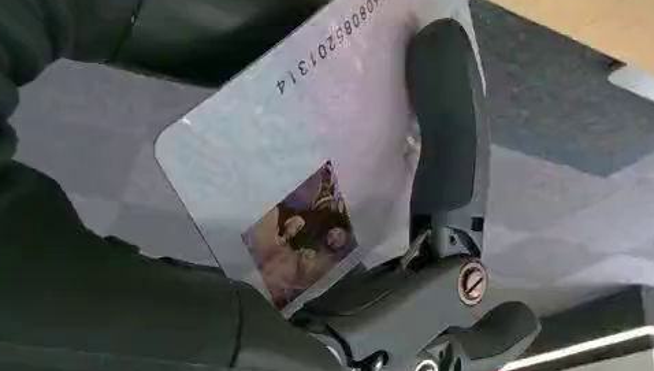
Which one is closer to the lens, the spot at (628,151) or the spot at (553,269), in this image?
spot at (628,151)
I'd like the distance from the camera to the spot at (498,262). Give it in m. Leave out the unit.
2.71
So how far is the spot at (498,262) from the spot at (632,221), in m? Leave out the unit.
0.67
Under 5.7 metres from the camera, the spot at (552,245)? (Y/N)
Y.
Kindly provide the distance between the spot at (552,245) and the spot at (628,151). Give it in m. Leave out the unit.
0.85
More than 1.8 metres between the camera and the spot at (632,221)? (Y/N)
Y.
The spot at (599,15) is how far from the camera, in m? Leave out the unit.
0.23
